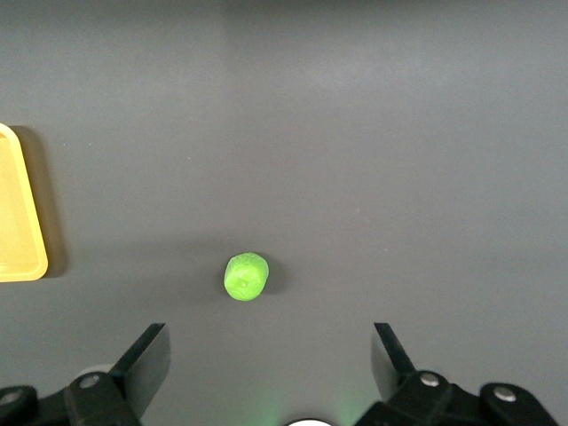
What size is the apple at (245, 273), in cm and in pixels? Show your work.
True size ~ 8.3 cm
Edge pixels: (237, 300), (253, 252)
Apparent size = sqrt((253 - 237)**2 + (300 - 252)**2) = 51 px
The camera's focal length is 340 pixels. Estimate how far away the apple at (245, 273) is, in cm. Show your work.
Depth = focal length * true size / apparent size = 340 * 8.3 / 51 = 55.3 cm
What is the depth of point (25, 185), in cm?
55.1
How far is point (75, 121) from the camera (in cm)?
55.3
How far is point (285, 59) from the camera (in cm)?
52.8
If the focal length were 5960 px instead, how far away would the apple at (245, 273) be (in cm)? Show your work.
Depth = focal length * true size / apparent size = 5960 * 8.3 / 51 = 970.0 cm
